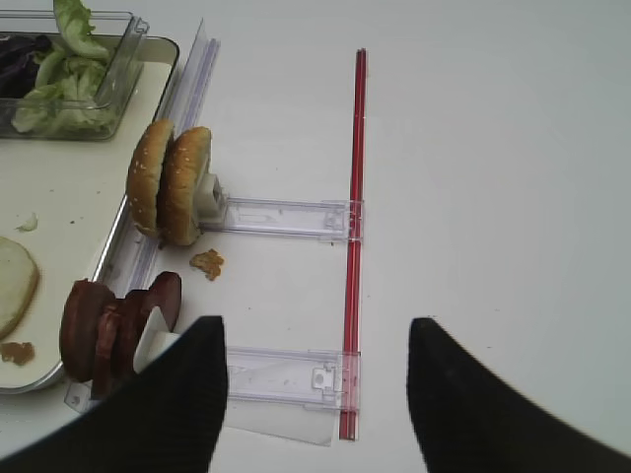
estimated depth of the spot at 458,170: 43.0 centimeters.
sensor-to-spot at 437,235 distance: 39.3 centimeters.
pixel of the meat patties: 113,319
